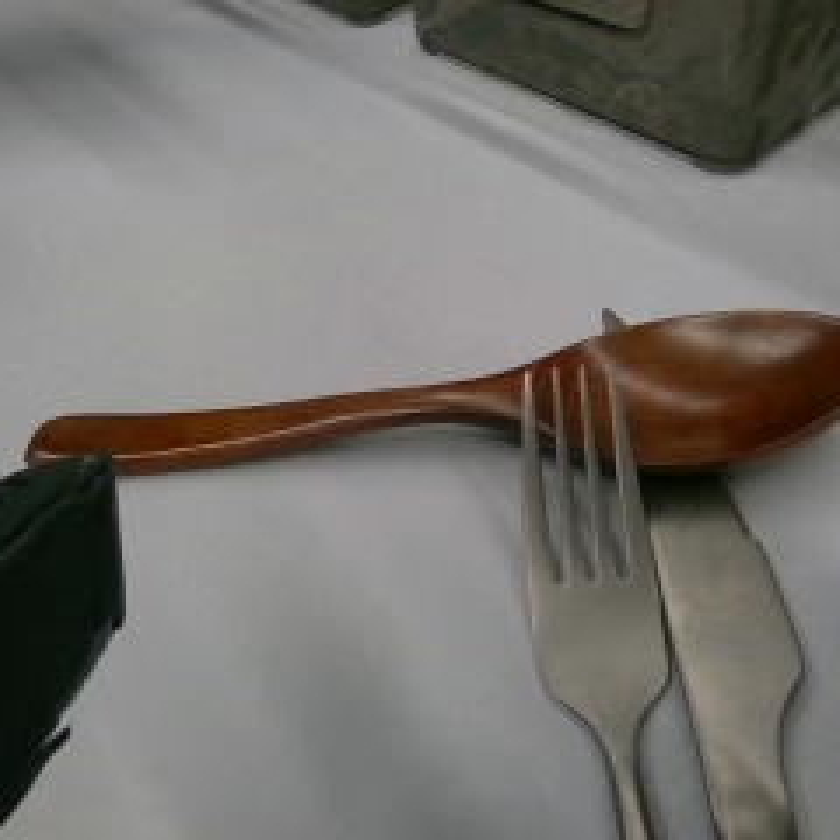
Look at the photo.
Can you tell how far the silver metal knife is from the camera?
13.0 centimetres

